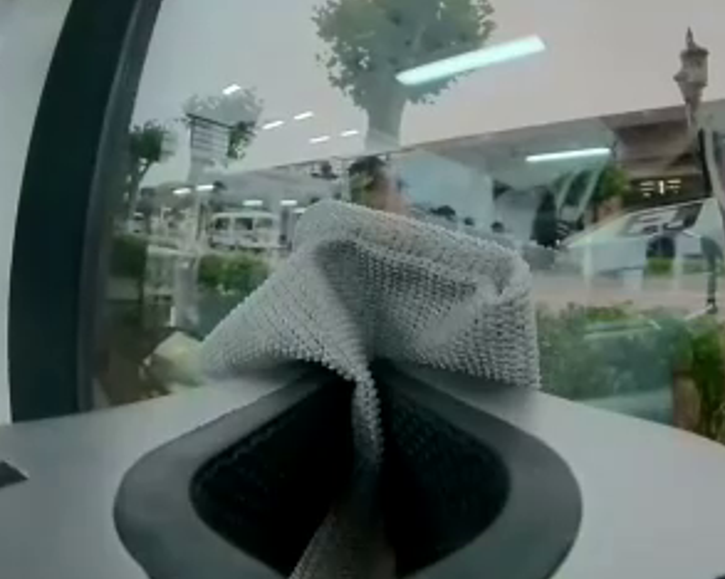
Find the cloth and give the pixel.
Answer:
[377,283]

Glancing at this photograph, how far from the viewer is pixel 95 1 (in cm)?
45.4

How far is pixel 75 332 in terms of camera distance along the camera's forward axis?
574 millimetres

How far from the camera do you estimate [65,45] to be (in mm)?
449

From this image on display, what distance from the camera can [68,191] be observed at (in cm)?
52.2

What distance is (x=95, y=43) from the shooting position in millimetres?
482
